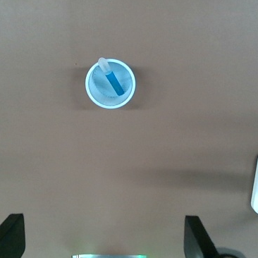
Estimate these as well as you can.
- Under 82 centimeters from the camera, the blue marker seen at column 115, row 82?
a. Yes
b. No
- a. Yes
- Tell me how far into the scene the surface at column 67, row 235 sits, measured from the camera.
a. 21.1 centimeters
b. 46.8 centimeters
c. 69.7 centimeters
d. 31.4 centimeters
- c. 69.7 centimeters
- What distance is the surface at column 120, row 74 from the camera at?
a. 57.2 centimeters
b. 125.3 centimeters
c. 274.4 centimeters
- a. 57.2 centimeters
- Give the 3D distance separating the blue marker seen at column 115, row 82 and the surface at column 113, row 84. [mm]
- 9 millimeters.
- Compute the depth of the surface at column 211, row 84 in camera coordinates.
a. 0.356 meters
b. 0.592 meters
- b. 0.592 meters
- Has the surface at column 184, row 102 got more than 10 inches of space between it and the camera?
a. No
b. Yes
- b. Yes
